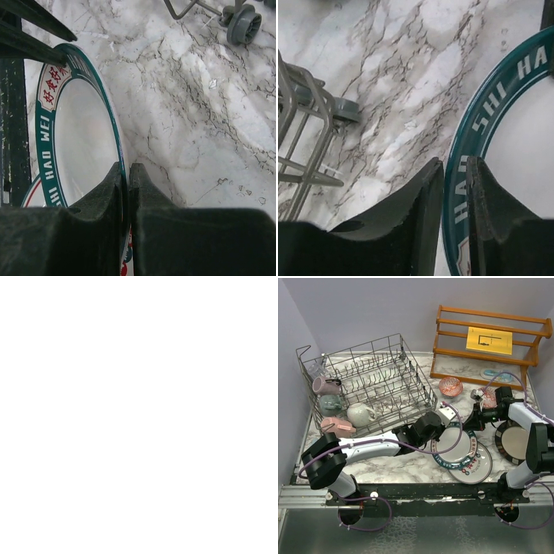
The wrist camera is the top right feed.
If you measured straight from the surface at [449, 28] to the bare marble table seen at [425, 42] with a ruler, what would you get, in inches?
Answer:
1.0 in
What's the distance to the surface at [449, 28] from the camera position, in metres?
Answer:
0.306 m
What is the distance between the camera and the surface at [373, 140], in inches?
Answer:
11.9 in
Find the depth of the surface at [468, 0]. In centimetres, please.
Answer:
30.8 cm
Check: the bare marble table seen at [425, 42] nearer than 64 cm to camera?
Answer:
yes
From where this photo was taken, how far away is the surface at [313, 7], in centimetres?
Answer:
34.4 cm
